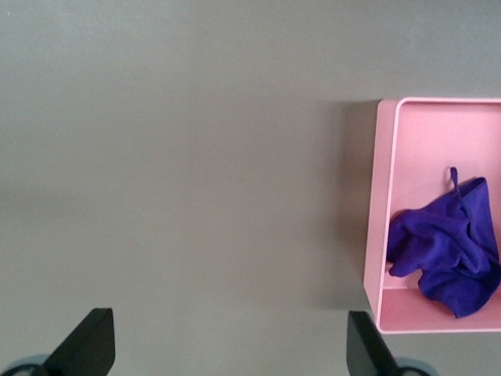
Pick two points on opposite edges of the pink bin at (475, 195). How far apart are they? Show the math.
True span ≈ 32.9 cm
Edge pixels: (474, 330), (476, 98)
Span in pixels = √((476 − 474)² + (330 − 98)²) = 232 px
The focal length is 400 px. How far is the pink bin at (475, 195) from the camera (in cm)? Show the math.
Depth = focal length × true span / span in pixels = 400 × 32.9 / 232 = 56.7 cm
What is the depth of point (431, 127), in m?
0.57
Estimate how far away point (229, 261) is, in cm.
62.2
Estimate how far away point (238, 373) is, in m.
0.68
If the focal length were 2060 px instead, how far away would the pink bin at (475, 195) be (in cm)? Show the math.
Depth = focal length × true span / span in pixels = 2060 × 32.9 / 232 = 292.1 cm
